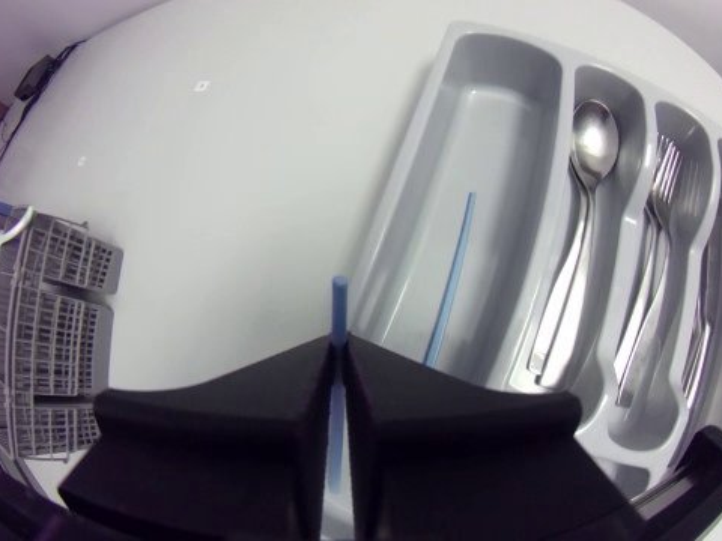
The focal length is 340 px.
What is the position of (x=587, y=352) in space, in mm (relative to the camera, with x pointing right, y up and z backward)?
(134, -50, -166)

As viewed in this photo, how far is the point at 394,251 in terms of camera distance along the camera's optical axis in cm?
19.4

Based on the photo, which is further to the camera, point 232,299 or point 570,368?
point 232,299

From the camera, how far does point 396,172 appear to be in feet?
0.584

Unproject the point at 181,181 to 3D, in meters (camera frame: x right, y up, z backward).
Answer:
(-0.170, 0.084, -0.285)

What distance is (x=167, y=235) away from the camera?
27.4 centimetres

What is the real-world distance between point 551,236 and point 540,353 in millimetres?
77

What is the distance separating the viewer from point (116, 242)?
291 mm

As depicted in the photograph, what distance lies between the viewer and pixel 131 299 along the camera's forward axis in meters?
0.269

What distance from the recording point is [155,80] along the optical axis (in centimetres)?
34.8

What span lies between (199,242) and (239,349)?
0.322ft

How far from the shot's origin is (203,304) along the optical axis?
0.815 ft

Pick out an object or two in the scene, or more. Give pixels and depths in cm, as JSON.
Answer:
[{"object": "metal spoon", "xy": [582, 226], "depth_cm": 19.4}, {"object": "grey drawer organizer", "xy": [492, 167], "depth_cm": 22.0}]

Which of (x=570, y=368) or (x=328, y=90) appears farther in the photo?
(x=328, y=90)

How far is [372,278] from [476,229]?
0.276ft

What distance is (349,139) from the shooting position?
25.2 cm

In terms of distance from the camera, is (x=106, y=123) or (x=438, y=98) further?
(x=106, y=123)

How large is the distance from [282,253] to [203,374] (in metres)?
0.113
